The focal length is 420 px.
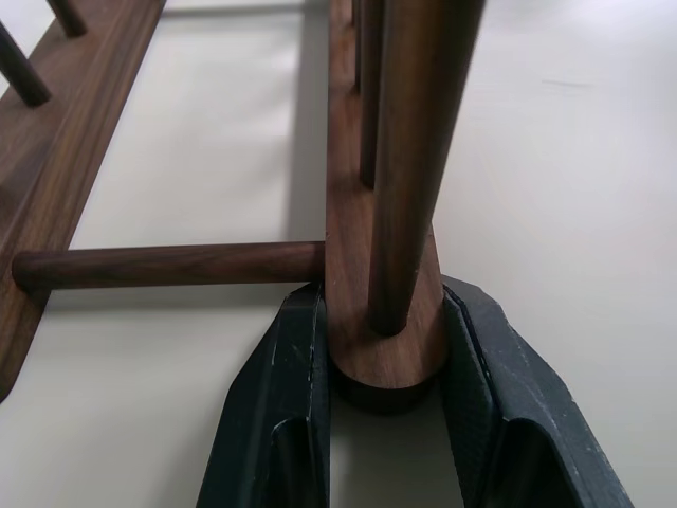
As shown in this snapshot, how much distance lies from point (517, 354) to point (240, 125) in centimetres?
11.5

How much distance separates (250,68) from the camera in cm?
16.2

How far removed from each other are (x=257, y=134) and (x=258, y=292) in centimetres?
6.3

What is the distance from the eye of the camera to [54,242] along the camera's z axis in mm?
109

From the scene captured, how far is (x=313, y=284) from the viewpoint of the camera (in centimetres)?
9.1

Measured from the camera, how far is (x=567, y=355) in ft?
0.299

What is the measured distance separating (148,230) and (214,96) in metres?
0.062

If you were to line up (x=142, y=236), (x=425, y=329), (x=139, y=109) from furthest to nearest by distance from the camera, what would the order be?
1. (x=139, y=109)
2. (x=142, y=236)
3. (x=425, y=329)

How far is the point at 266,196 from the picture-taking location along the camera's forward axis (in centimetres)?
12.5

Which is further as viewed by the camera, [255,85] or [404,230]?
[255,85]

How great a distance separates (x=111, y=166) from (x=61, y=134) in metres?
0.017

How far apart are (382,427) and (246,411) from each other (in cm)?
3.4

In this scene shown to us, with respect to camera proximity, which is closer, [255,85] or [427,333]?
[427,333]

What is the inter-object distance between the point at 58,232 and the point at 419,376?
3.95 inches

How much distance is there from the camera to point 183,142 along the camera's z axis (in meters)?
0.140

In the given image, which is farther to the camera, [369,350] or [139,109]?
[139,109]

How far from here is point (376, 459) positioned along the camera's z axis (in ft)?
0.272

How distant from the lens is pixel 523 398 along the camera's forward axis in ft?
0.199

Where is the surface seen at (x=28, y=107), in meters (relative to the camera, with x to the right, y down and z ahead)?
(-0.097, -0.047, 0.129)

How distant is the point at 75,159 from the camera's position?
0.125m

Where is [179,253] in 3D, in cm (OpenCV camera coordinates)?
(-3.7, -0.1, 9.7)

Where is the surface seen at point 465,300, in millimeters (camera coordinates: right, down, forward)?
(25, 8, 81)

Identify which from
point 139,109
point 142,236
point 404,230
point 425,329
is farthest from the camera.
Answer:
point 139,109
